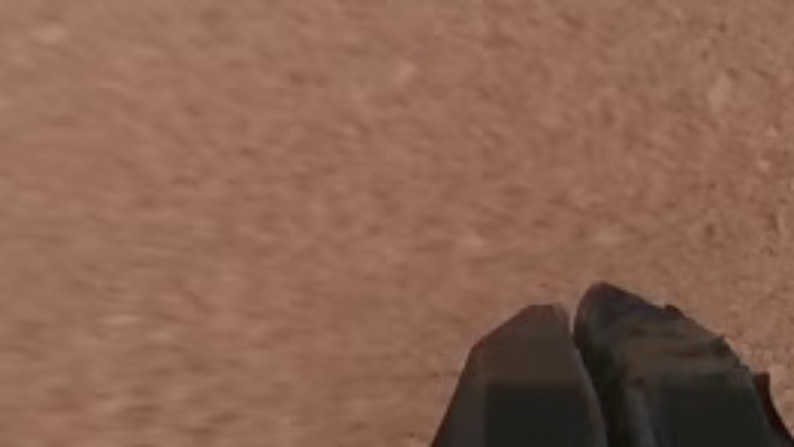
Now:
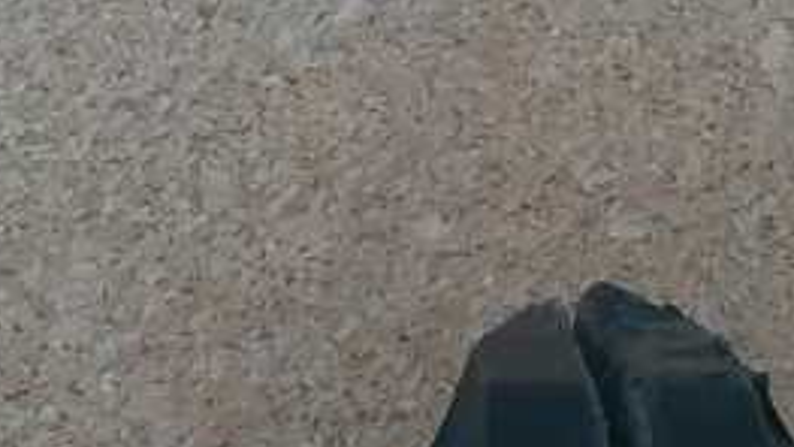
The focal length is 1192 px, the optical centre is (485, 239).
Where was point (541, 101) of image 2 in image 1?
[548, 140]
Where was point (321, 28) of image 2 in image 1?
[383, 88]
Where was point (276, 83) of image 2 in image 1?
[353, 132]
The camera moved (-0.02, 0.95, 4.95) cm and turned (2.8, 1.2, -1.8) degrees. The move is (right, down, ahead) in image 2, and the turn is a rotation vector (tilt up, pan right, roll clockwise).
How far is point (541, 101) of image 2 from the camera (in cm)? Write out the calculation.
Same point in image 1: (548, 140)
Lens distortion: small
Without the rotation = (548, 140) rotated by (-2.8, -1.2, 1.8) degrees = (525, 200)
Parallax in y = 200 - 101 = 99 px
Pixels from centre = 200 - 239 = -39 px
Depth = (focal length × move down - pixels from centre × move ahead) / parallax = (1192 × 0.95 - (-39) × 4.95) / 99 = (1132.4 - (-193.05)) / 99 = 1325.45 / 99 = 13.4 cm
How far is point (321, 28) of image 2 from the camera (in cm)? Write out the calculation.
Same point in image 1: (383, 88)
Lens distortion: small
Without the rotation = (383, 88) rotated by (-2.8, -1.2, 1.8) degrees = (362, 143)
Parallax in y = 143 - 28 = 115 px
Pixels from centre = 143 - 239 = -96 px
Depth = (focal length × move down - pixels from centre × move ahead) / parallax = (1192 × 0.95 - (-96) × 4.95) / 115 = (1132.4 - (-475.2)) / 115 = 1607.6 / 115 = 14.0 cm
